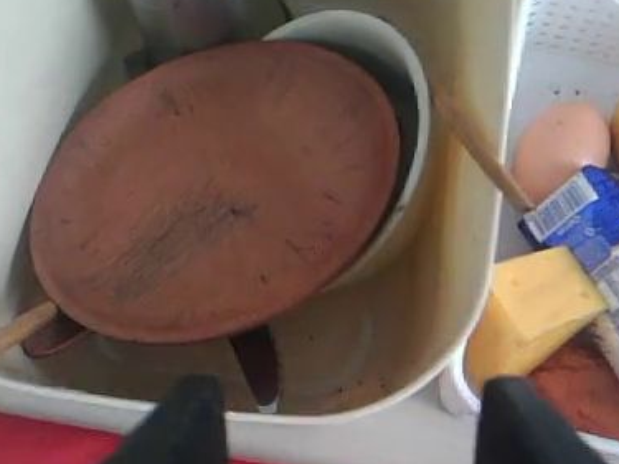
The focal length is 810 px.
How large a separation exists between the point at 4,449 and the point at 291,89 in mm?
190

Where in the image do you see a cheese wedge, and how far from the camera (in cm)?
(533, 316), 30.3 cm

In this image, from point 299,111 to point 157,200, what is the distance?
0.067 meters

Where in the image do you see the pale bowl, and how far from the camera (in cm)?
[393,50], 31.0 cm

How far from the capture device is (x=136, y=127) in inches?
13.65

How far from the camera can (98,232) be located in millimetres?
319

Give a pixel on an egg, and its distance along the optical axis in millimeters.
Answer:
(562, 146), 352 millimeters

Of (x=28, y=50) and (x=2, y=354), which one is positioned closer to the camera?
(x=2, y=354)

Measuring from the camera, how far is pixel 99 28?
1.226 ft

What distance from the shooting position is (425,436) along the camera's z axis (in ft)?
1.173

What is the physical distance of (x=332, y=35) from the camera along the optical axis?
0.336 m

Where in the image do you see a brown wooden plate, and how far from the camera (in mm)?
(217, 190), 320 mm

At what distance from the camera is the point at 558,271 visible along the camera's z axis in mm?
322

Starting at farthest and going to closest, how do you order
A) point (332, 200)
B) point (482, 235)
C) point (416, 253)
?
1. point (416, 253)
2. point (332, 200)
3. point (482, 235)

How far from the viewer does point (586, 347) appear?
34.0 cm

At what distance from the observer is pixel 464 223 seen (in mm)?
254

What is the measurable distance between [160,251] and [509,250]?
0.166 m

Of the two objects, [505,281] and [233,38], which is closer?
[505,281]

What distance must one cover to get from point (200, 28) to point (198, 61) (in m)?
0.014

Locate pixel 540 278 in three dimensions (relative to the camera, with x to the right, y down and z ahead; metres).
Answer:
(0.090, 0.018, 0.315)

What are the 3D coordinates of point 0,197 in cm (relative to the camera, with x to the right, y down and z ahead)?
(-11.3, -1.3, 30.5)

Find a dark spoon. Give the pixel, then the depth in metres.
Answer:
(256, 362), 0.284 metres
